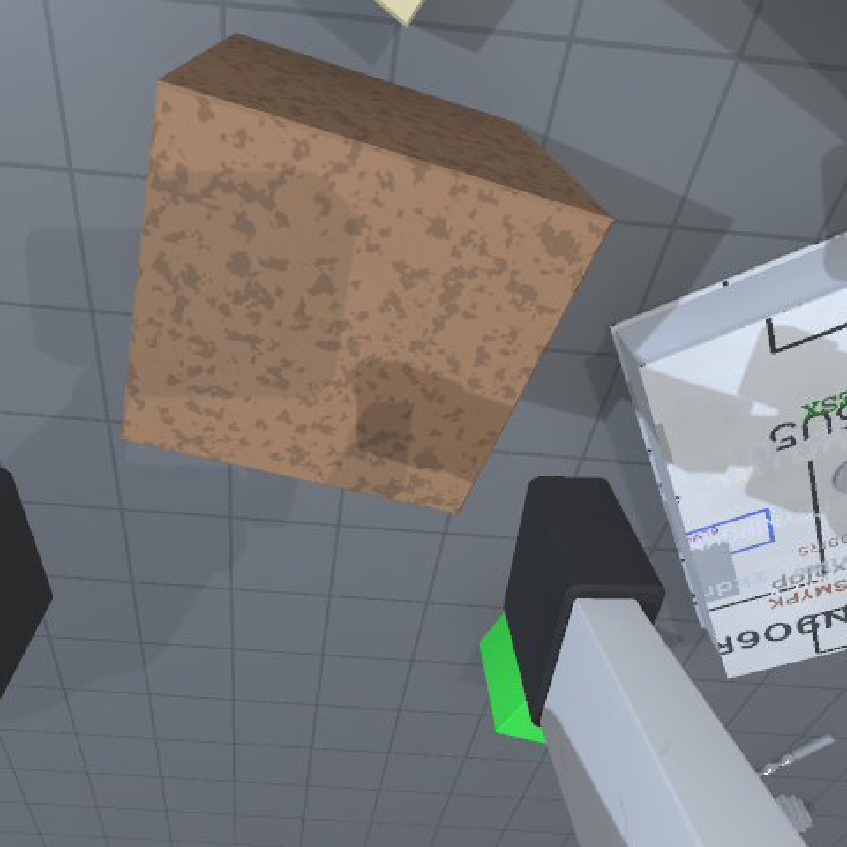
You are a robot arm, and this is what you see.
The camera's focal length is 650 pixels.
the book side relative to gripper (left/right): Right.
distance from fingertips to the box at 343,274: 6.6 cm.
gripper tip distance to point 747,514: 23.7 cm.
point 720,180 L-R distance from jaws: Right 12.9 cm.
